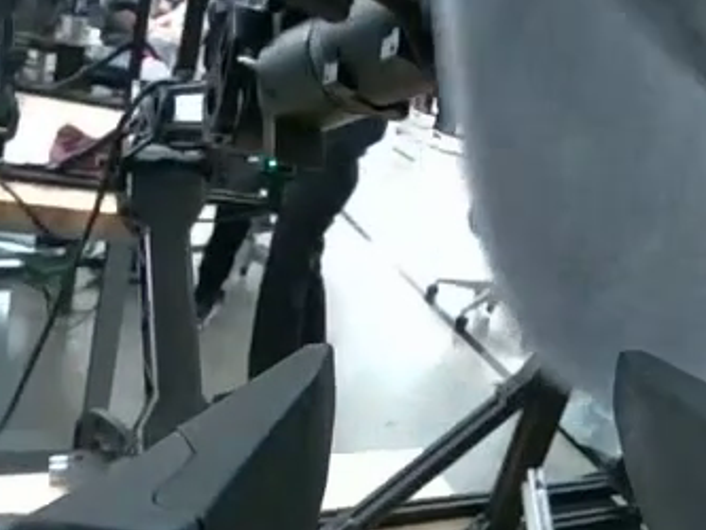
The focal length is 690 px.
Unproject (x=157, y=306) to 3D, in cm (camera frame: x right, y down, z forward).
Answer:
(-16.6, 3.5, 61.1)

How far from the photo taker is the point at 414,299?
395.1cm

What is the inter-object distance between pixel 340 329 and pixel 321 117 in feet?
9.889

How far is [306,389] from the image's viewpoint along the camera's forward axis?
88 millimetres

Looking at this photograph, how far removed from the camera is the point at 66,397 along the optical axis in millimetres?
2145

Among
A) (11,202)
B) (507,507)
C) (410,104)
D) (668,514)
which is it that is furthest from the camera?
(11,202)

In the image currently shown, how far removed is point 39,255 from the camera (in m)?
2.659

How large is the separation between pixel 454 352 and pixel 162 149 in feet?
9.550

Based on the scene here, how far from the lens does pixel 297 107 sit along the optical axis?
373mm

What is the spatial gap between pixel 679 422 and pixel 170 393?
55.2cm

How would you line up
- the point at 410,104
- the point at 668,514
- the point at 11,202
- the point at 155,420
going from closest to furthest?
the point at 668,514
the point at 410,104
the point at 155,420
the point at 11,202

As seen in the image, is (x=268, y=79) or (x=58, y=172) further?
(x=58, y=172)

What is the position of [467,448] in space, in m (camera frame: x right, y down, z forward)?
(0.114, 0.181, 0.672)

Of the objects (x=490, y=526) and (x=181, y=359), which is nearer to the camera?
(x=181, y=359)

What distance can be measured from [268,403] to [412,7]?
24.1 centimetres

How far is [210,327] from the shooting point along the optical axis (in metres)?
3.083

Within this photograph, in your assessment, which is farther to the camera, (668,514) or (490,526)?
(490,526)

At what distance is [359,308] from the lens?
12.011 feet

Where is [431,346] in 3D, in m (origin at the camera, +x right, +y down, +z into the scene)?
(0.397, 0.406, 3.408)

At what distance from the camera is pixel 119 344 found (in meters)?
1.815

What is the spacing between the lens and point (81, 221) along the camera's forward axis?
1502mm

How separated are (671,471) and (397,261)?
14.384ft

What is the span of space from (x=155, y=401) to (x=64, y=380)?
5.938ft
